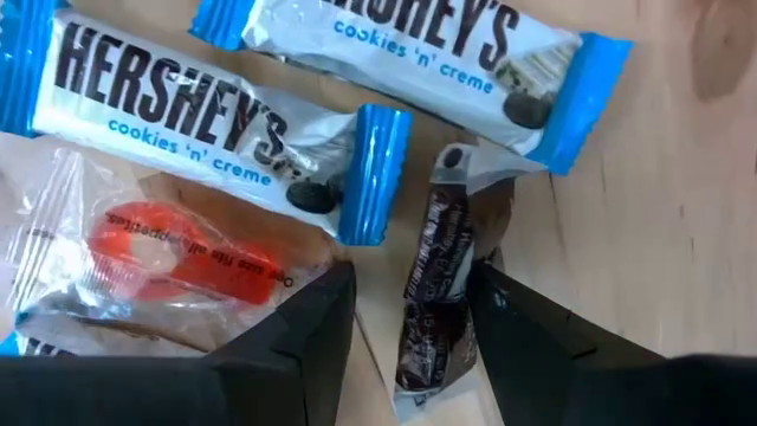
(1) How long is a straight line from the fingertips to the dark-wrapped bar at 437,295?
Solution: Roughly 1.7 centimeters.
